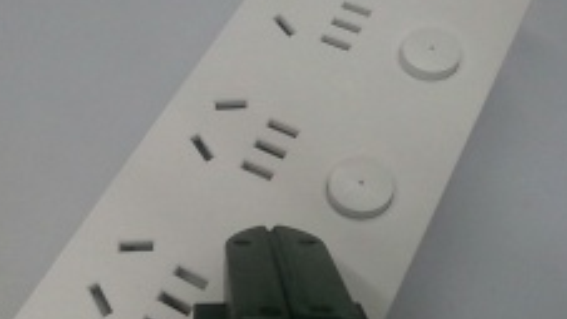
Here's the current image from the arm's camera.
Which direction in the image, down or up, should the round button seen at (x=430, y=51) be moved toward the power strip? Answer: down
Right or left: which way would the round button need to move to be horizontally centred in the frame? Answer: left
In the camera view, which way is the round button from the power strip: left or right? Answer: right
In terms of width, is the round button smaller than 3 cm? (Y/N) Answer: Y
